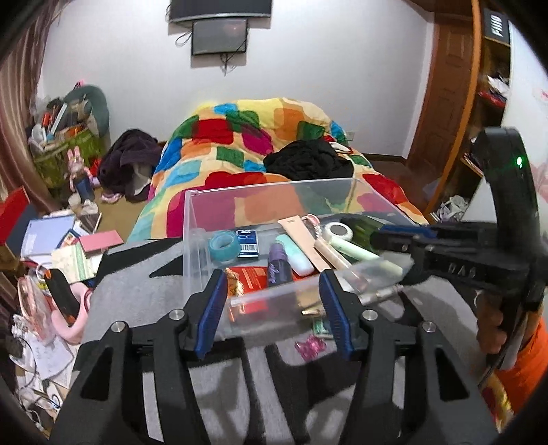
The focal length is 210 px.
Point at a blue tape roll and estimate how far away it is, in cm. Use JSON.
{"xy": [223, 246], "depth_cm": 25.0}
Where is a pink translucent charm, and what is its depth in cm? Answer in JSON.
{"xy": [309, 348], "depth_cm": 17.0}
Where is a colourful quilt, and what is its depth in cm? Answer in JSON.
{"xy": [219, 149], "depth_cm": 68.0}
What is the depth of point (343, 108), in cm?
168.9
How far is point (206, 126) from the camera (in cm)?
71.5
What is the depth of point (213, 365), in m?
0.150
